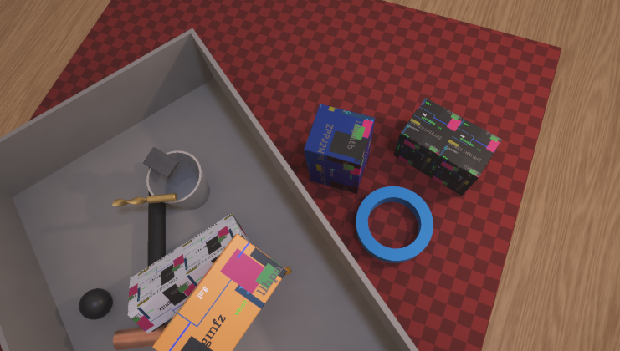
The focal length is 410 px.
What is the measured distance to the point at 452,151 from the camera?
55.3 cm

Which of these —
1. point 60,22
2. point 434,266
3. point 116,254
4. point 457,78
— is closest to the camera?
point 434,266

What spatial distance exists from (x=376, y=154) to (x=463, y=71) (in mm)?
212

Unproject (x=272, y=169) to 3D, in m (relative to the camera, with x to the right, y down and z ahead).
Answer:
(-0.060, -0.010, 0.650)

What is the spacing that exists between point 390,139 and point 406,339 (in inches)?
12.65

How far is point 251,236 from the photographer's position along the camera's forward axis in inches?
24.18

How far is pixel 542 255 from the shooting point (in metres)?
1.317

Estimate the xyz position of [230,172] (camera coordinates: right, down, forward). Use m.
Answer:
(-0.128, -0.005, 0.653)

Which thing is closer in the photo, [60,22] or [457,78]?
[457,78]

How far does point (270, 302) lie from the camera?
22.81 inches

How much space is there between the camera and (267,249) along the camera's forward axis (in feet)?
1.987

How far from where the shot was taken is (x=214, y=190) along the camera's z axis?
64.5cm

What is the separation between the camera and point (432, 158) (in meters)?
0.571

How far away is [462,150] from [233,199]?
0.347 metres

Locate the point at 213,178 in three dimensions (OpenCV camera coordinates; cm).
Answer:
(-15.5, 0.5, 65.2)

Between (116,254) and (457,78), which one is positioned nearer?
(116,254)

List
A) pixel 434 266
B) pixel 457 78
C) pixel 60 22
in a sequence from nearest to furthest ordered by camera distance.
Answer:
1. pixel 434 266
2. pixel 457 78
3. pixel 60 22

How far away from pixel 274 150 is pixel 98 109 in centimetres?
30.0

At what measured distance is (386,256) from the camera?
56.8 cm

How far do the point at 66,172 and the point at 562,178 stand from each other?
1469mm

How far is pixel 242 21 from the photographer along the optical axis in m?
0.759

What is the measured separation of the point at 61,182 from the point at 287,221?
383 millimetres
